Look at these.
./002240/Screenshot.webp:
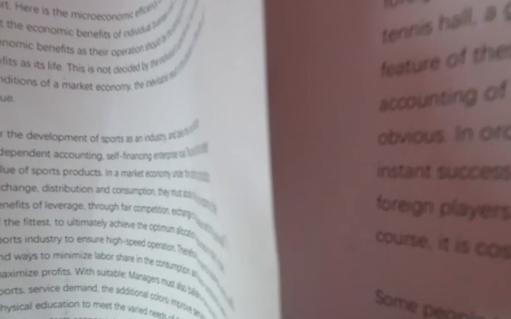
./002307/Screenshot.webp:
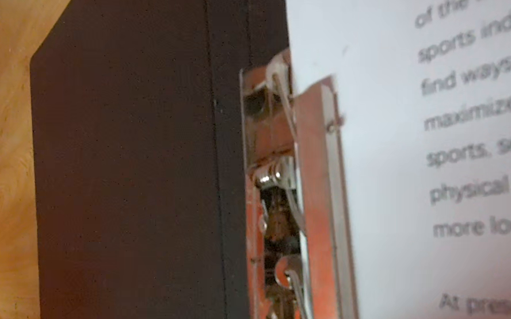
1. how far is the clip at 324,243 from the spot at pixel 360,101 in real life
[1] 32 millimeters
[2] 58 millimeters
[1]
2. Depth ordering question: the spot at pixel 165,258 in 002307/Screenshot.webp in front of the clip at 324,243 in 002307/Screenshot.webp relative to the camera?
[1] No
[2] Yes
[1]
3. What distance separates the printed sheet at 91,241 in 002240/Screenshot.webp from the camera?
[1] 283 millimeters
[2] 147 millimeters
[2]
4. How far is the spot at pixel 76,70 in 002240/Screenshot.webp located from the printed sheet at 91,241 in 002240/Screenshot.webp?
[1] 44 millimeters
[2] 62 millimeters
[2]
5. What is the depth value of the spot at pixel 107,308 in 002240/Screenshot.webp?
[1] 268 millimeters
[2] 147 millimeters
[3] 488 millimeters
[2]
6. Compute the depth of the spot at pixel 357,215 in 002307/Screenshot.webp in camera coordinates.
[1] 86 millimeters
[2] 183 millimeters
[1]
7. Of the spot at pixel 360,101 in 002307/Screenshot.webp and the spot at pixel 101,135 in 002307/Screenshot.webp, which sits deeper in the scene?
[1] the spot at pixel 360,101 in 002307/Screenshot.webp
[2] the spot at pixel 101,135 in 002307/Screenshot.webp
[2]
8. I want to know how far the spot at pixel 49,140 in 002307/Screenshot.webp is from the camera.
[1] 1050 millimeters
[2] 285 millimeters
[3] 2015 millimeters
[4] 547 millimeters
[2]
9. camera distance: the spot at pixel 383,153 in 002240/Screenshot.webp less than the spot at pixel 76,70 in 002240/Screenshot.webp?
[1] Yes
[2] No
[1]
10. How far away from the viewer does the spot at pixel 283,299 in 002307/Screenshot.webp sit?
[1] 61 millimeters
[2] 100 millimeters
[2]
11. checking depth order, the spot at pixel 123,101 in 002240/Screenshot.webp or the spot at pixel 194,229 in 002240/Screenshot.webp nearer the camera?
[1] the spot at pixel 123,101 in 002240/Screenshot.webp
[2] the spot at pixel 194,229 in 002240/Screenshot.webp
[2]
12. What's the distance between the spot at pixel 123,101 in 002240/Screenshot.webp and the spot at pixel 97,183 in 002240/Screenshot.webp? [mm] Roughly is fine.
31 millimeters
